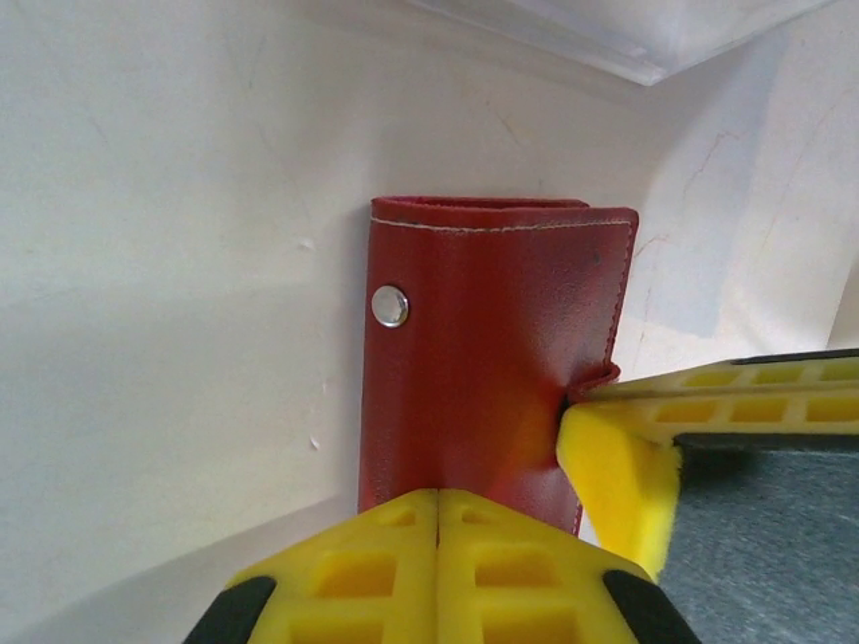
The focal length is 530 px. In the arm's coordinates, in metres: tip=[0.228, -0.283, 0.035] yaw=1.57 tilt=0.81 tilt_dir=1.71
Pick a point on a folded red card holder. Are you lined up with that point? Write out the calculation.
Folded red card holder: pixel (470, 349)
Where the gripper would land, going straight down: (375, 476)
Gap right in the picture ≈ 0.007 m
Gap up in the picture ≈ 0.031 m
Picture right, in the arm's axes = (cos(yaw), sin(yaw)) = (cos(1.57), sin(1.57)) = (0.001, 1.000)
Picture up, in the arm's axes = (-sin(yaw), cos(yaw)) = (-1.000, 0.001)
Move = gap right * picture right + gap up * picture up = 0.007 * (0.001, 1.000) + 0.031 * (-1.000, 0.001) = (-0.031, 0.007) m
Goal = tip + move = (0.228, -0.283) + (-0.031, 0.007) = (0.197, -0.276) m
Distance to move = sqrt((-0.031)^2 + 0.007^2) = 0.032 m
Lined up (within 0.02 m)? 0.032 >= 0.02, so no
